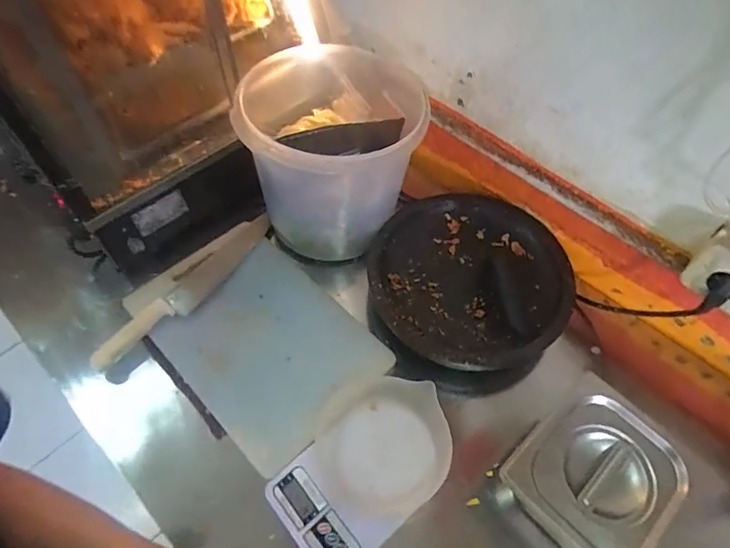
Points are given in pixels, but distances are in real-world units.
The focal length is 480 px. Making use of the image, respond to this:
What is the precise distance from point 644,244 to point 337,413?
45.7 cm

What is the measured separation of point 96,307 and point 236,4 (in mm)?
475

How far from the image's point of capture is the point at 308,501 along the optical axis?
0.572 meters

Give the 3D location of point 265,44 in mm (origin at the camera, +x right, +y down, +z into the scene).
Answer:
(-151, -350, 740)

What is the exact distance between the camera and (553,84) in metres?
0.638

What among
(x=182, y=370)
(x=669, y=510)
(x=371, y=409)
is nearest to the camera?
(x=669, y=510)

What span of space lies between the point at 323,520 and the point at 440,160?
1.810ft

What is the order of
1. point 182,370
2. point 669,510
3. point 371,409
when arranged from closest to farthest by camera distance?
point 669,510 < point 371,409 < point 182,370

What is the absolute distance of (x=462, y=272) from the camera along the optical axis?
0.736 metres

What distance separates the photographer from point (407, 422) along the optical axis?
57.6cm

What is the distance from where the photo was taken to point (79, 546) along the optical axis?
0.319 metres

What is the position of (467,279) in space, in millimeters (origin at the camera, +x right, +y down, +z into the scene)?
(155, 9, 726)

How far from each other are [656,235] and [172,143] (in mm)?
678

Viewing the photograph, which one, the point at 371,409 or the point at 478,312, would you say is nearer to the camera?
the point at 371,409

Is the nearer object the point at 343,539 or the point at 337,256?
the point at 343,539

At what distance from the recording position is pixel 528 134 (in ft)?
2.212

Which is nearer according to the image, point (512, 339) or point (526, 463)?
point (526, 463)

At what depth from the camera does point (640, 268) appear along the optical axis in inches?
26.16

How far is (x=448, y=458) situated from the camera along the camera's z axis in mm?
539

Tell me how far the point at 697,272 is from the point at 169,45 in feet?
2.334

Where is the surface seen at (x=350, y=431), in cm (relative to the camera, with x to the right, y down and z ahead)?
(-1.8, 19.5, 59.6)

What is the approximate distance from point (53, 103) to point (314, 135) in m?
0.321

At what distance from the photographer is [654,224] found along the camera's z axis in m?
0.614
